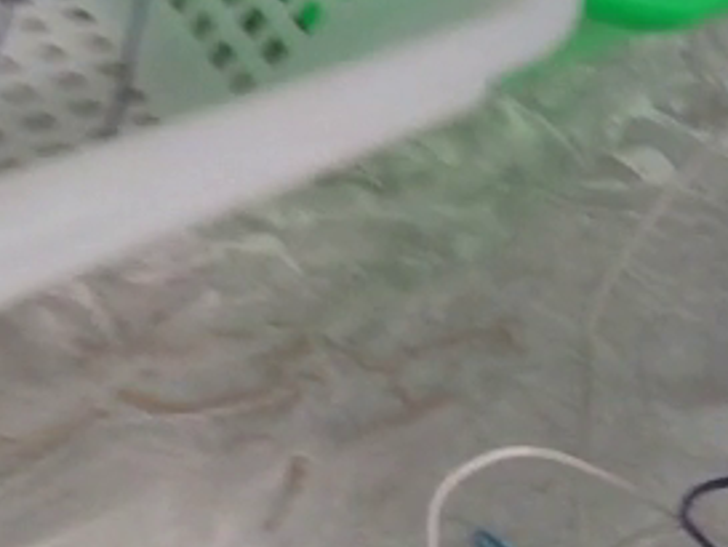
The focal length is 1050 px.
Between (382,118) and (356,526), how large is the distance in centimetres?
12.5

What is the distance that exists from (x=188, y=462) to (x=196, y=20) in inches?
4.91

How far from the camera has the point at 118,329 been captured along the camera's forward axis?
0.26 metres

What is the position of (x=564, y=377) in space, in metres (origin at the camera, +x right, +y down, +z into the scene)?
(0.063, 0.034, 0.341)

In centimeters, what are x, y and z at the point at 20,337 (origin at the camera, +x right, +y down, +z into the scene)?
(-8.1, 1.5, 24.1)

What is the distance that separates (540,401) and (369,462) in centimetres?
7.3

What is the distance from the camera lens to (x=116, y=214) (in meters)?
0.14

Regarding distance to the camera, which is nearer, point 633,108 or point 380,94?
point 380,94

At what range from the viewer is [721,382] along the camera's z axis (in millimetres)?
387

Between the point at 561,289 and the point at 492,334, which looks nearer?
the point at 492,334

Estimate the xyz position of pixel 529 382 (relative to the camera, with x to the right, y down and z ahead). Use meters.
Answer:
(0.051, 0.034, 0.331)

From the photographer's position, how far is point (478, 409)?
313mm

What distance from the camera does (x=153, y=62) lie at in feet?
0.97

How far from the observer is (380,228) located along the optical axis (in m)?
0.33

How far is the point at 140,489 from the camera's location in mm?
240

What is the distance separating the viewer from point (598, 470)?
32.8 cm

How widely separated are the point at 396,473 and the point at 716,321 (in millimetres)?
174

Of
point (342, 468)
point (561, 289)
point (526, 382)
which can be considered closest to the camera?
point (342, 468)

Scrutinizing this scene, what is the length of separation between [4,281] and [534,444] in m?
0.22

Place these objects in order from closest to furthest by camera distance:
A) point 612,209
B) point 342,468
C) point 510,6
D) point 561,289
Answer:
1. point 510,6
2. point 342,468
3. point 561,289
4. point 612,209

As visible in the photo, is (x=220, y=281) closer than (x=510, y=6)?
No

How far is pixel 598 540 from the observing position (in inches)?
12.35

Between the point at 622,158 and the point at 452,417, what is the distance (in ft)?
0.53
